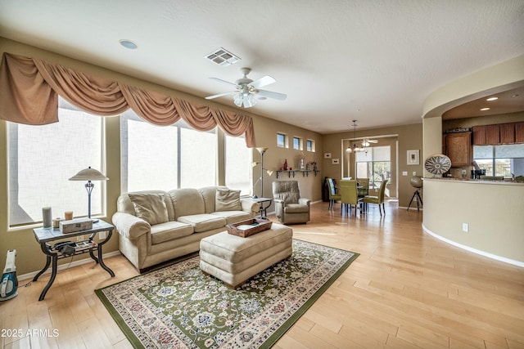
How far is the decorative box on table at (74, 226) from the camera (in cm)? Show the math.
Opposite edges: (59, 228), (93, 222)
True size ≈ 38.4 cm
Apparent size = sqrt((93 - 59)^2 + (228 - 222)^2) = 35 px
Focal length ≈ 210 px
Distance = focal length * true size / apparent size = 210 * 38.4 / 35 = 230.4 cm
